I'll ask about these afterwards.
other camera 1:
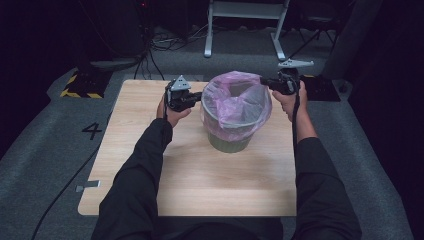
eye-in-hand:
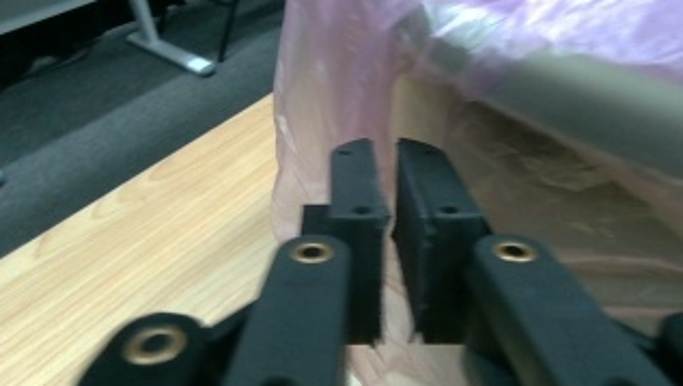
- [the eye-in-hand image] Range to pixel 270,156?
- 0.36 m
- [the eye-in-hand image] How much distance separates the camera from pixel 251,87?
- 1.66 m
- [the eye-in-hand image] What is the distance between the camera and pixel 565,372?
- 0.05 m
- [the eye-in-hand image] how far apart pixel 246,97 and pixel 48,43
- 0.87 m
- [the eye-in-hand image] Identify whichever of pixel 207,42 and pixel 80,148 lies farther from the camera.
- Pixel 207,42
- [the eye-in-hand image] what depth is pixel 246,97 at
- 1.61 m
